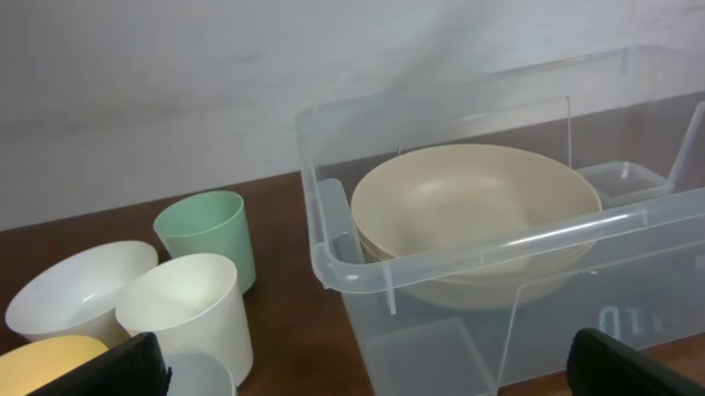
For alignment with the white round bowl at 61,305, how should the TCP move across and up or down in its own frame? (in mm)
left 292 millimeters, down 187 millimeters
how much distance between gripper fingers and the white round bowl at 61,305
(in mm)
approx. 422 millimeters
